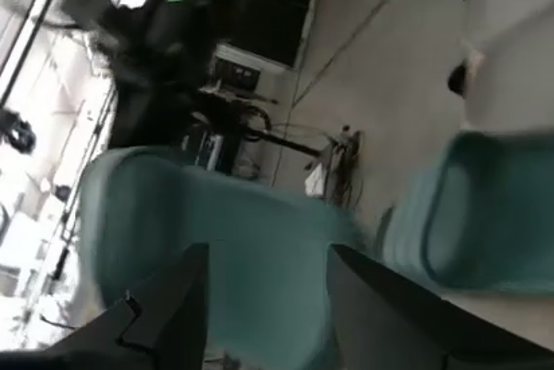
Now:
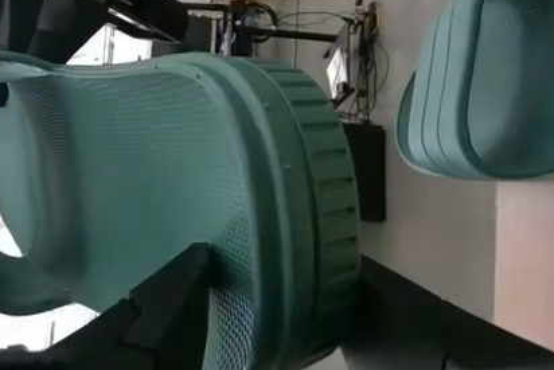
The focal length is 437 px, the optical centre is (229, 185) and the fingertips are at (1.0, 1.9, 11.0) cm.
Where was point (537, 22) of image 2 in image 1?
[481, 189]
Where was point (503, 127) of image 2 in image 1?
[452, 253]
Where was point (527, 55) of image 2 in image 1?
[472, 210]
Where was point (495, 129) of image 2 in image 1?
[446, 255]
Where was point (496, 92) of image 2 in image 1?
[448, 231]
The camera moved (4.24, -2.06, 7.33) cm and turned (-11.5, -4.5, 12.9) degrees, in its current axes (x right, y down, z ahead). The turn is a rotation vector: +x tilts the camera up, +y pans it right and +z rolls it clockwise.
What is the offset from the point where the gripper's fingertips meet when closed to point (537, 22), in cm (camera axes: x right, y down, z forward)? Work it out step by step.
Match in image 1: (481, 189)
Lens distortion: small
With the camera's turn undone = (481, 189) rotated by (11.5, 4.5, -12.9) degrees = (522, 33)
Shift in x = 522 - 537 = -15 px
Pixels from centre = 522 - 229 = 293 px
Depth = (focal length * move right - pixels from centre * move ahead) / shift = (437 * 4.24 - 293 * 7.33) / (-15) = (1852.88 - 2147.69) / (-15) = -294.81 / (-15) = 19.7 cm
Right of the camera ≈ 14.1 cm
Down from the camera ≈ -7.5 cm
Offset = (right, down, depth) - fingertips = (14.1, -7.5, 19.7) - (1.0, 1.9, 11.0) = (13.1, -9.4, 8.7) cm
If I closed now, would that point be between the fingertips? no
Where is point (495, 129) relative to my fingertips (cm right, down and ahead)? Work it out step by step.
Match in image 1: (446, 255)
Lens distortion: small
With the camera's turn undone = (446, 255) rotated by (11.5, 4.5, -12.9) degrees = (491, 112)
Shift in y = 112 - 129 = -17 px
Pixels from centre = 112 - 185 = -73 px
Depth = (focal length * move down - pixels from centre * move ahead) / shift = (437 * (-2.06) - (-73) * 7.33) / (-17) = (-900.22 - (-535.09)) / (-17) = -365.13 / (-17) = 21.5 cm
Right of the camera = (x - centre x) * depth / focal length = (495 - 229) * 21.5 / 437 = 13.1 cm
Down from the camera = (y - centre y) * depth / focal length = (129 - 185) * 21.5 / 437 = -2.8 cm
Offset = (right, down, depth) - fingertips = (13.1, -2.8, 21.5) - (1.0, 1.9, 11.0) = (12.1, -4.7, 10.5) cm
If I closed now, would that point be between the fingertips? no
